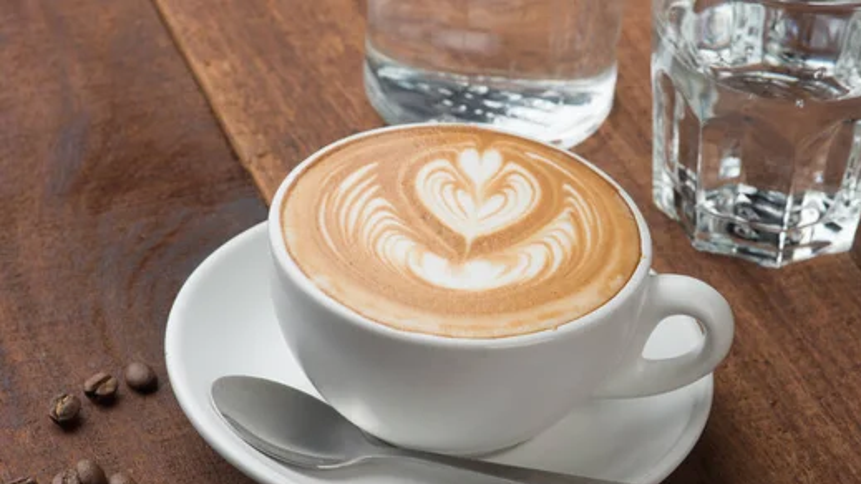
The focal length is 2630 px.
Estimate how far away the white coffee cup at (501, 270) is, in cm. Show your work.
Endpoints: (274, 305), (729, 305)
True size ≈ 11.8 cm
Apparent size = 729 − 274 = 455 px
Depth = focal length × true size ÷ apparent size = 2630 × 11.8 ÷ 455 = 68.2 cm
